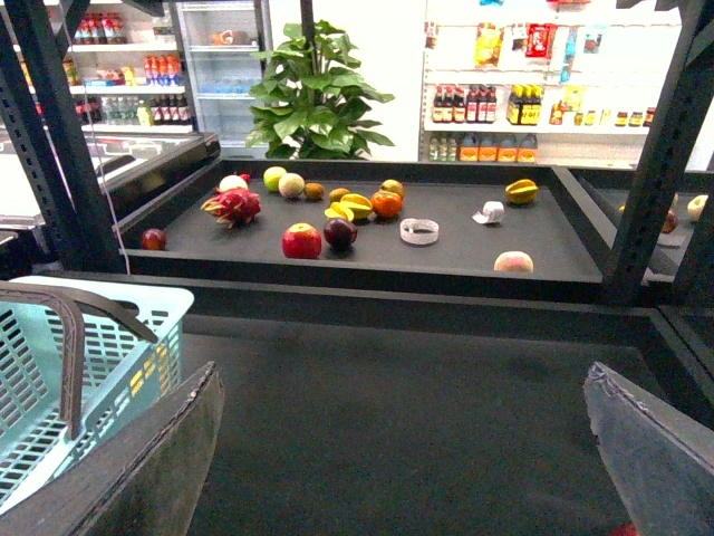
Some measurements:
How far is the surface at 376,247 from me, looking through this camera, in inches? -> 44.3 inches.
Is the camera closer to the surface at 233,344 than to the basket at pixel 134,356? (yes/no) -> No.
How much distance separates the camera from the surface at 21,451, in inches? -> 22.4 inches.
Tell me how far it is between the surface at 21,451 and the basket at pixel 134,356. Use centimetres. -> 24.9 centimetres.
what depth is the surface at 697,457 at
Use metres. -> 0.069 metres.
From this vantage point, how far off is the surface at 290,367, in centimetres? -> 73.8 centimetres.
